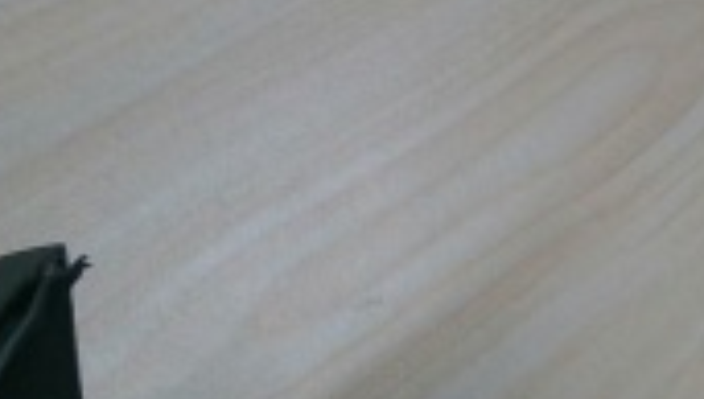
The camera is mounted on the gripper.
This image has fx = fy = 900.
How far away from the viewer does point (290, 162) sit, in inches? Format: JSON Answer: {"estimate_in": 6.0}
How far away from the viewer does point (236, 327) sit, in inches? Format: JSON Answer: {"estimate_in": 5.3}
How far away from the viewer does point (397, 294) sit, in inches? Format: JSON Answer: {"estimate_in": 5.6}
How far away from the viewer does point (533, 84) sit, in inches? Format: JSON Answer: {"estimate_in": 6.9}
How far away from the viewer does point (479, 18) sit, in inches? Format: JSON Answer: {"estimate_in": 7.1}
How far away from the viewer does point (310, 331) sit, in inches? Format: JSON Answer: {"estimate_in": 5.4}
